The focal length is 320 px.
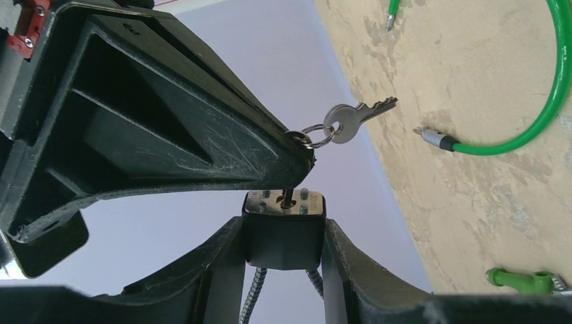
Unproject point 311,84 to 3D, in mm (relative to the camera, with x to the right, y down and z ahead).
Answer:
(63, -188, 788)

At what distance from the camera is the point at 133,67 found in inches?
4.20

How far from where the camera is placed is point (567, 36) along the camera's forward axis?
0.27 m

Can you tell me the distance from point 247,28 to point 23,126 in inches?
29.28

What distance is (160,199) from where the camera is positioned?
0.71m

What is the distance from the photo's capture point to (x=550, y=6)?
27.3 centimetres

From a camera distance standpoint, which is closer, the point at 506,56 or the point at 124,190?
the point at 124,190

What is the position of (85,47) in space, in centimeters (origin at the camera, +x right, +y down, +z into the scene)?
(-5.8, -3.3, 9.7)

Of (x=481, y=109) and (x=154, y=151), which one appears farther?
(x=481, y=109)

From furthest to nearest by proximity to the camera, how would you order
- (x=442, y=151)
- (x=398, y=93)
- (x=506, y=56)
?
(x=398, y=93), (x=442, y=151), (x=506, y=56)

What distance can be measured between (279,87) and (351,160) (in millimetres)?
245

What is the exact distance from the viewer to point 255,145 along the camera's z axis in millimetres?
112

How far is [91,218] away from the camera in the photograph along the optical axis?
2.255 feet

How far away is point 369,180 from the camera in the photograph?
30.79 inches

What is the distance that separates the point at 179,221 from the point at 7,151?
0.62m

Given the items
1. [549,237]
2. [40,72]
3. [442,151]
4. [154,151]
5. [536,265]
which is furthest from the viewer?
[442,151]

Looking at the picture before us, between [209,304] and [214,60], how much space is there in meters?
0.09

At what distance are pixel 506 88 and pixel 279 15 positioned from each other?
0.58m

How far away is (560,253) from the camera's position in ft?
1.18

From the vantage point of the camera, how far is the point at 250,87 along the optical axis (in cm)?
76.7

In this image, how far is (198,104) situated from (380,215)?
0.73 m

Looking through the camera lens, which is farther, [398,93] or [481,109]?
[398,93]

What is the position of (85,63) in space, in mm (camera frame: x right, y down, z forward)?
(-60, -30, 101)
